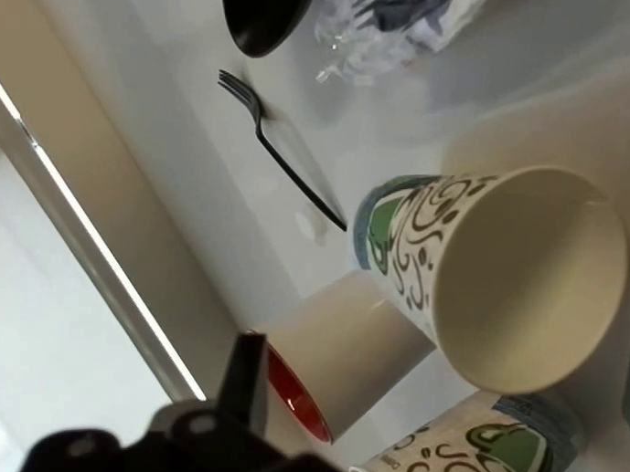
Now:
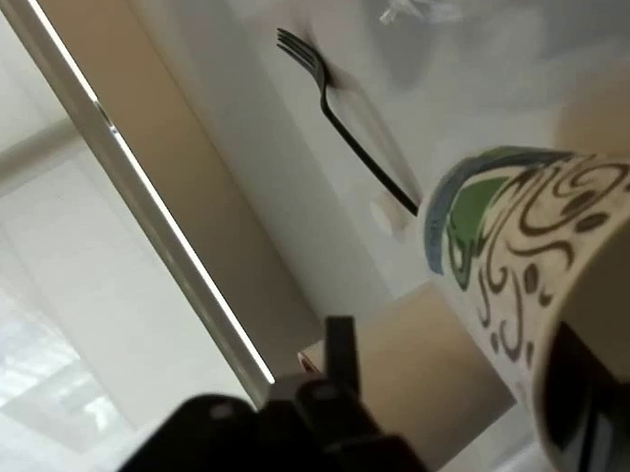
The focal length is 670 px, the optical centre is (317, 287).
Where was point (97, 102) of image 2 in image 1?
[19, 120]
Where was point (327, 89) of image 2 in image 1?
[262, 121]
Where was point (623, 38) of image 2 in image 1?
[479, 104]
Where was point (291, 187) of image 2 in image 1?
[217, 200]
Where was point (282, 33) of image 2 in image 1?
[222, 73]
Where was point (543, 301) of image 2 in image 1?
[430, 267]
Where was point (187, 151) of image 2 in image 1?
[109, 165]
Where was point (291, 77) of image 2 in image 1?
[225, 107]
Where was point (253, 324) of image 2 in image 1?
[174, 328]
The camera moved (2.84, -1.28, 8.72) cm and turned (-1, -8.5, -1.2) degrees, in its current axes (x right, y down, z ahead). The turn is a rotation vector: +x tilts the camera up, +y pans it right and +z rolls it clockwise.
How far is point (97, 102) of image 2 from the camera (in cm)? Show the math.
Same point in image 1: (19, 120)
Lens distortion: small
With the camera's turn undone = (19, 120) rotated by (1, 8.5, 1.2) degrees = (134, 112)
Parallax in x = 134 - 97 = 37 px
Pixels from centre = 134 - 317 = -183 px
Depth = (focal length × move right - pixels from centre × move ahead) / parallax = (670 × 2.84 - (-183) × 8.72) / 37 = (1902.8 - (-1595.76)) / 37 = 3498.56 / 37 = 94.6 cm
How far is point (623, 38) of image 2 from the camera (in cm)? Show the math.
Same point in image 1: (479, 104)
Lens distortion: small
With the camera's turn undone = (479, 104) rotated by (1, 8.5, 1.2) degrees = (594, 87)
Parallax in y = 87 - 38 = 49 px
Pixels from centre = 87 - 287 = -200 px
Depth = (focal length × move down - pixels from centre × move ahead) / parallax = (670 × (-1.28) - (-200) × 8.72) / 49 = (-857.6 - (-1744)) / 49 = 886.4 / 49 = 18.1 cm
